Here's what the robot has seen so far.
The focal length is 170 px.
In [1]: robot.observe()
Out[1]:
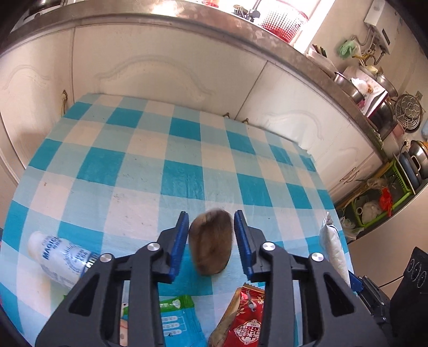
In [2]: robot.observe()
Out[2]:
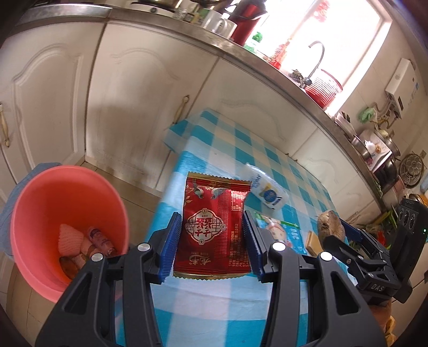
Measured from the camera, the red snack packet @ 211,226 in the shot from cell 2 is 4.3 inches away.
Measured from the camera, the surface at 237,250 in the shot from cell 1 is 6.8 inches away.
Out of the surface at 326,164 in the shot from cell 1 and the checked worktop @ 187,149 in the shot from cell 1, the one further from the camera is the surface at 326,164 in the shot from cell 1.
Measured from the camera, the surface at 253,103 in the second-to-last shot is 13.6 inches away.
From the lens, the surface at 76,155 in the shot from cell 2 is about 22.8 inches away.
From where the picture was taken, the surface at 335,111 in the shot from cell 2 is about 34.2 inches away.
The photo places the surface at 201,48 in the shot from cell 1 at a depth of 9.3 inches.
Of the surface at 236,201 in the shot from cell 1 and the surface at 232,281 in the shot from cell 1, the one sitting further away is the surface at 236,201 in the shot from cell 1.
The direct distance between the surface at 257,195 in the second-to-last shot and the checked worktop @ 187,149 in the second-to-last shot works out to 5.0 inches.
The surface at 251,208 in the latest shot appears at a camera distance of 10.0 inches.
